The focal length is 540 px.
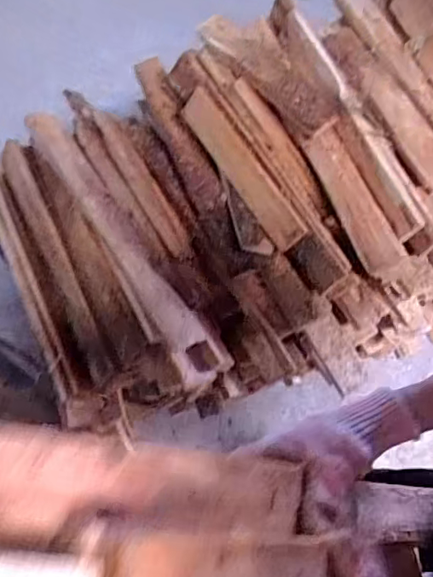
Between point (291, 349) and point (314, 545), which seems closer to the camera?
point (314, 545)

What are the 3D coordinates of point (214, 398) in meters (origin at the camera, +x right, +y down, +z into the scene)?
(-0.004, 0.225, 1.086)

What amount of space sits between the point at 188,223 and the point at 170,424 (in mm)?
550

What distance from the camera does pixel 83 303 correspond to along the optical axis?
892 millimetres

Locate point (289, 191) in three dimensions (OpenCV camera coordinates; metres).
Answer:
(0.118, -0.157, 0.887)

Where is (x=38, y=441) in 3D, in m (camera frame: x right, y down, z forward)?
(-0.110, 0.095, 0.326)

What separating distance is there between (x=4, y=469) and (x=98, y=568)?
0.270 ft

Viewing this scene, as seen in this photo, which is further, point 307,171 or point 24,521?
point 307,171

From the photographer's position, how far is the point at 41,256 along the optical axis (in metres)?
0.93

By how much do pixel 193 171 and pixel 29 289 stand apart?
0.35m

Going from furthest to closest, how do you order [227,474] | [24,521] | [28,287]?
1. [28,287]
2. [227,474]
3. [24,521]

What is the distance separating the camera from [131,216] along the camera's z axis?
89.6 centimetres

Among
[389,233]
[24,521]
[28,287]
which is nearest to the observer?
[24,521]

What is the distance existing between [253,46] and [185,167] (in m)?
0.23

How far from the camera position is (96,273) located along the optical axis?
2.894 feet

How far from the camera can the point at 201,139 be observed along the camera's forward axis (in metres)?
0.96

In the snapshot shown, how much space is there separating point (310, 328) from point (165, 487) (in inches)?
20.32

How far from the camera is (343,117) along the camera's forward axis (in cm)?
86.2

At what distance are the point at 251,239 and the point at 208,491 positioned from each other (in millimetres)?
542

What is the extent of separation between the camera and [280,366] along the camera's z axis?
2.887 ft

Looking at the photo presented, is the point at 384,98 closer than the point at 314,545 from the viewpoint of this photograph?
No

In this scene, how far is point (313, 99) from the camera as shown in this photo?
0.89 metres

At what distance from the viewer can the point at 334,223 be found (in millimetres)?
876
